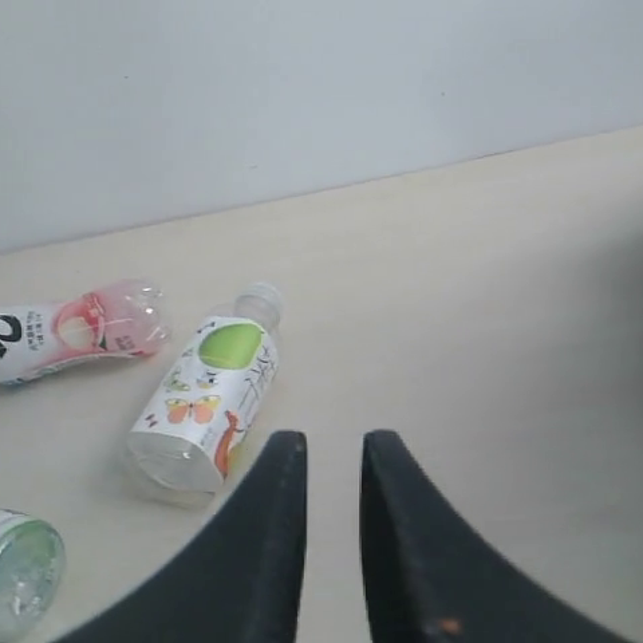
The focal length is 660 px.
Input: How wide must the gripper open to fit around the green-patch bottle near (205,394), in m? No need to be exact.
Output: Somewhere near 0.07 m.
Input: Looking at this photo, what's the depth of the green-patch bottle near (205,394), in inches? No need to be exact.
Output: I'd estimate 17 in.
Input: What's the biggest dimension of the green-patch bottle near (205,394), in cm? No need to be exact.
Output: Roughly 18 cm.
